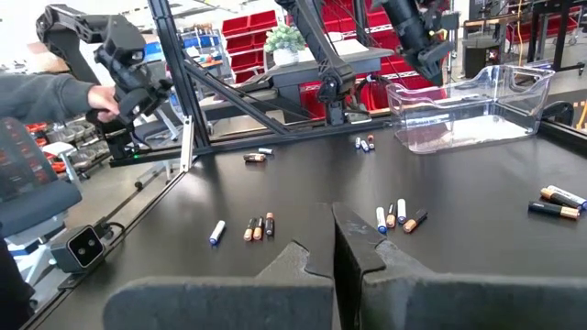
Question: The gripper needs to line up with the white cylindrical battery at (380,214); what side-to-side move does that take? In cm, please. Roughly is fine.
Answer: 10 cm to the right.

Question: whats the distance gripper tips -> the dark copper-tipped battery at (420,216)
In cm, please. Roughly is fine.
Answer: 29 cm.

Question: In the direction the gripper is pointing, how far off is the white cylindrical battery at (380,214)? In cm, please. Roughly is fine.
Answer: 25 cm.

